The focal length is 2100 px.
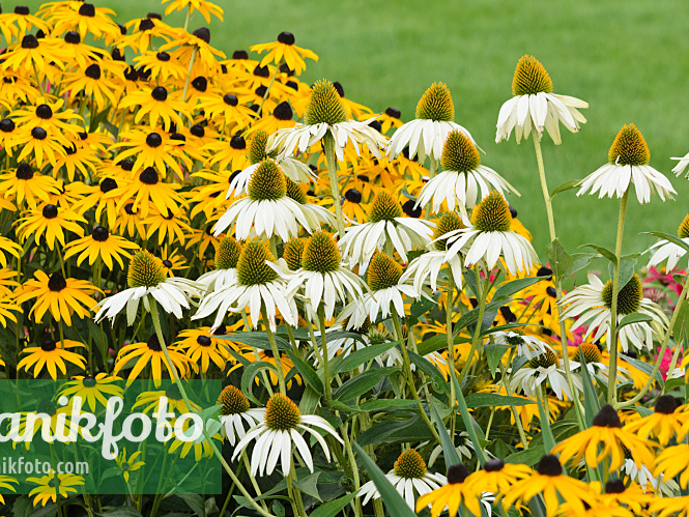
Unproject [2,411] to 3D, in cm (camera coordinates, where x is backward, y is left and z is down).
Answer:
(-510, 83, 37)

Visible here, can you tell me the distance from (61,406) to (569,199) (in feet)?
23.6

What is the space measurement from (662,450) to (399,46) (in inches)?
501

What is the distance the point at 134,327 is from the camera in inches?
219

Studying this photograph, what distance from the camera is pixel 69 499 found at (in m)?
4.96

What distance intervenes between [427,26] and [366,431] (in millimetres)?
12560

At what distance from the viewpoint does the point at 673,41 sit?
52.4ft

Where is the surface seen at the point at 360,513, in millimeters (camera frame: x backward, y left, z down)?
(-4083, -30, 496)

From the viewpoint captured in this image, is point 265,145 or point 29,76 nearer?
point 265,145

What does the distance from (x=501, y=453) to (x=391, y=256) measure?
24.4 inches

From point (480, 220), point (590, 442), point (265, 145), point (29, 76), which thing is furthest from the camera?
point (29, 76)

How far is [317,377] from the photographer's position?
416 centimetres

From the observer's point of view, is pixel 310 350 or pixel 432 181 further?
pixel 310 350

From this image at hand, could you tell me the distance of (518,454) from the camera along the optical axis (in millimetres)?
4250

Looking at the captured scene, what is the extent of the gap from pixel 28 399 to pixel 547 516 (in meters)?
2.21

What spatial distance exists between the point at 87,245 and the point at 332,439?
3.02ft

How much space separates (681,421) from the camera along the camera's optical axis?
11.0ft

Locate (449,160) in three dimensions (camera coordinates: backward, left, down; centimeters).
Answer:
(-410, -20, -19)

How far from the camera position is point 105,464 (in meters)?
5.10

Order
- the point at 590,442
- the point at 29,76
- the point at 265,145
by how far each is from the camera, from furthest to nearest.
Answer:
the point at 29,76 → the point at 265,145 → the point at 590,442

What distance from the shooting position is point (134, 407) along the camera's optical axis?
4.92 metres

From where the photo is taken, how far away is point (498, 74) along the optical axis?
582 inches
